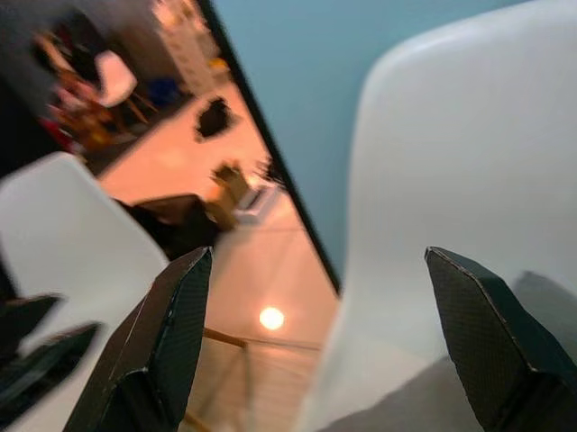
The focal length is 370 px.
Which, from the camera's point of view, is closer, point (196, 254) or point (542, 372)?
point (542, 372)

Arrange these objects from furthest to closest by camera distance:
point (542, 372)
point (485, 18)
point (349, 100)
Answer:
point (349, 100) → point (485, 18) → point (542, 372)

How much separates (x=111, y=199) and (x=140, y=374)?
0.902 meters

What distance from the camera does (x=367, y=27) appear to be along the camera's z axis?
1.269 feet

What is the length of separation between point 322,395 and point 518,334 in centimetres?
45.0

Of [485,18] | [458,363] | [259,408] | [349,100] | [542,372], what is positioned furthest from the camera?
[259,408]

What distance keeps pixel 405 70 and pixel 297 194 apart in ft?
0.890

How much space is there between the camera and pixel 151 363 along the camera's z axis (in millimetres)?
67

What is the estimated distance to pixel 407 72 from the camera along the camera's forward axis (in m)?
0.377

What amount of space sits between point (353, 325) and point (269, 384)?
599 millimetres

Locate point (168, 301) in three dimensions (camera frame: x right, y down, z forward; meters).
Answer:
(-0.026, 0.019, 0.078)

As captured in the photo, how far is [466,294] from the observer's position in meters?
0.087

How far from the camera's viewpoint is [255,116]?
0.531 meters

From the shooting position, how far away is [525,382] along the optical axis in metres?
0.068

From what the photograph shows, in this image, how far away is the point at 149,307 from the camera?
0.078m

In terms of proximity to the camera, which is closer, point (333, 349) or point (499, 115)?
point (499, 115)

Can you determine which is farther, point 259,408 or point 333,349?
point 259,408

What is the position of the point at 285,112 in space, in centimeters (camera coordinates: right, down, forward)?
(-0.5, -13.7, 49.6)

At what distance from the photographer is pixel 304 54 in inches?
17.07

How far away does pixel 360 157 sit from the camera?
1.445 ft

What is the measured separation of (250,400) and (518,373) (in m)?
1.046

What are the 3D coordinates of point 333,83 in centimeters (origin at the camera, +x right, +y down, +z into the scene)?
(5.3, -15.7, 44.1)

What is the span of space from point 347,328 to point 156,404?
476 millimetres
